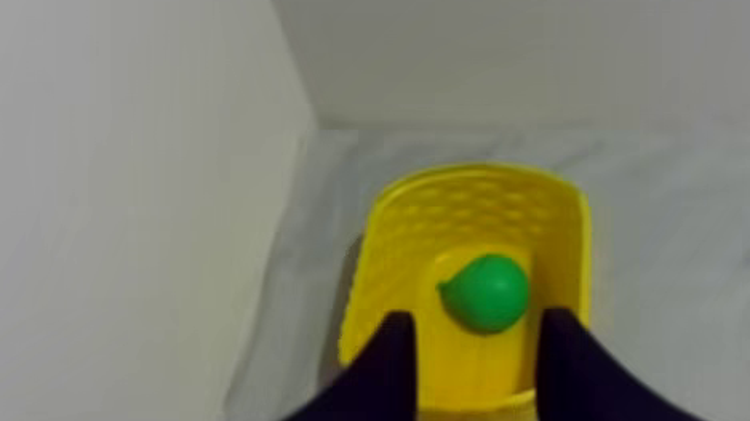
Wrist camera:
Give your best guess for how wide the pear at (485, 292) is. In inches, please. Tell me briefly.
The pear at (485, 292) is roughly 3.1in across.
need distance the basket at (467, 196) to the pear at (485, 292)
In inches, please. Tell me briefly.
Taking depth into account, the basket at (467, 196) and the pear at (485, 292) are 3.8in apart.
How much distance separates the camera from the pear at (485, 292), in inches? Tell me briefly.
Measured from the camera, the pear at (485, 292) is 22.0in away.
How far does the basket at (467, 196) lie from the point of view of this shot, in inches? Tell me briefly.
The estimated depth of the basket at (467, 196) from the camera is 23.5in.
